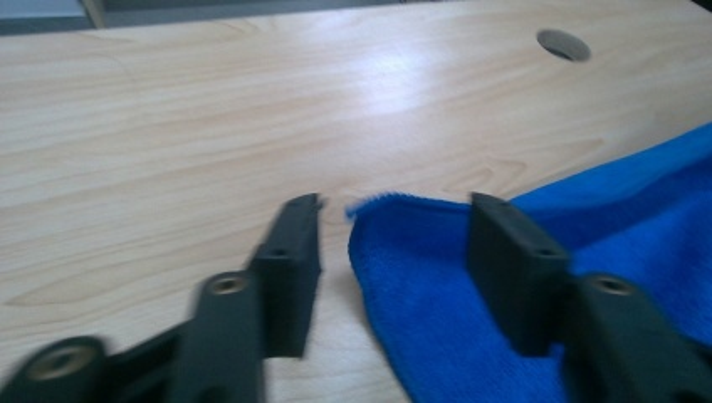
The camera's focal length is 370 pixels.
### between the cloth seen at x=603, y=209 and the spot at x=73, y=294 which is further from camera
I think the cloth seen at x=603, y=209.

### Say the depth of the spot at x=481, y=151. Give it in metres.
Estimated at 0.222 m.

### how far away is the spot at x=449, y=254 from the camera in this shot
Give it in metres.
I'd estimate 0.170 m.

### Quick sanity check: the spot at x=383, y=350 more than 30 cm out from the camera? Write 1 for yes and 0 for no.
0

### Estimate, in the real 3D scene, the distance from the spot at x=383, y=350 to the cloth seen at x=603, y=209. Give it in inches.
5.8 in

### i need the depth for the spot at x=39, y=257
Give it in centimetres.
14.8 cm or so.

